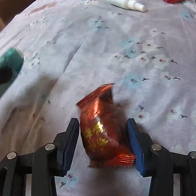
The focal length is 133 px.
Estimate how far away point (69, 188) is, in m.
0.102
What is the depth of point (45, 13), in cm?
34.2
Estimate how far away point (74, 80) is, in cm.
17.1
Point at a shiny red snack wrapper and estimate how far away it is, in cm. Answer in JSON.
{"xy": [104, 128], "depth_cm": 9.5}
